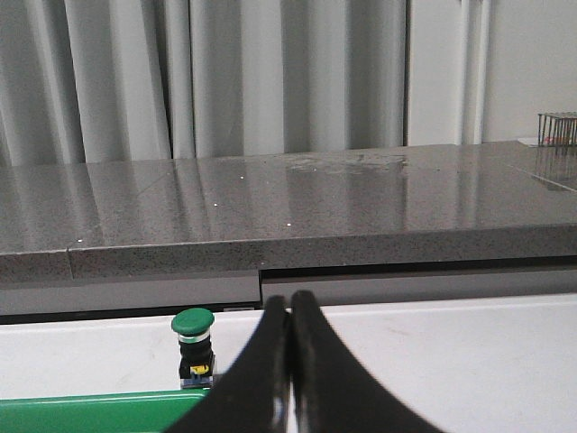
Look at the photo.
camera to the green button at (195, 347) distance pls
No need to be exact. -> 398mm
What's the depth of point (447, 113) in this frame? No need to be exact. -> 1113mm
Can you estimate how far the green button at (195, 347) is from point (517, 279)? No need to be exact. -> 404mm
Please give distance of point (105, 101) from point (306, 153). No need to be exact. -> 518mm
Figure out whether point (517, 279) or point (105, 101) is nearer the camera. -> Point (517, 279)
